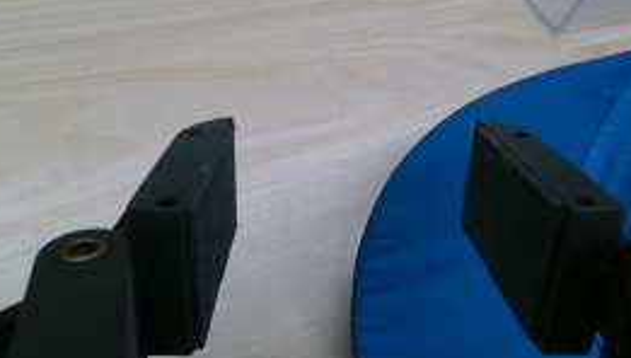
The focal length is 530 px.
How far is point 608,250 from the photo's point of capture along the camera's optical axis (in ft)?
0.250

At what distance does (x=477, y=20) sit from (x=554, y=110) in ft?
0.279

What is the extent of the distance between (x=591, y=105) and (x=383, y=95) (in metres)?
0.070

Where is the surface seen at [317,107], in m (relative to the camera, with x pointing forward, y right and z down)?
(0.188, 0.001, -0.026)

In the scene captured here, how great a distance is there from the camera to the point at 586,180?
82mm

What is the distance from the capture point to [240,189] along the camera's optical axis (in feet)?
0.543

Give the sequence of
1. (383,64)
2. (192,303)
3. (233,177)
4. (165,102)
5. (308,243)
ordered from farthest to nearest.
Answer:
(383,64) → (165,102) → (308,243) → (233,177) → (192,303)

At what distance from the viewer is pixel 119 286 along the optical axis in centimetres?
6.5

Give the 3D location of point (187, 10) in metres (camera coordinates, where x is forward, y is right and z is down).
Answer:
(0.207, -0.051, -0.067)

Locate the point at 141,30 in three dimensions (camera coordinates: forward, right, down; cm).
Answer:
(19.8, -6.6, -5.7)

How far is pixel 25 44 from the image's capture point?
0.615 ft

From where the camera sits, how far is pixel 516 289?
0.288 feet

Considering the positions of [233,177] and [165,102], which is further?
[165,102]

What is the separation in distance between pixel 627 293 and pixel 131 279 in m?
0.065

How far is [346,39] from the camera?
0.683ft

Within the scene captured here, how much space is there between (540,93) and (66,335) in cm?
14.0

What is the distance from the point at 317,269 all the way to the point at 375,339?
0.087 feet

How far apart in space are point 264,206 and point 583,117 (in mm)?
102

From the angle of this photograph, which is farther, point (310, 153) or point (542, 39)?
point (542, 39)

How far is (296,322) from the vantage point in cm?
14.6

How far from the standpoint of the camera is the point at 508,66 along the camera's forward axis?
0.694 feet

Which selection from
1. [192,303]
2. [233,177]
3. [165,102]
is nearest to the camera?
[192,303]

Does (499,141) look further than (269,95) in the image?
No
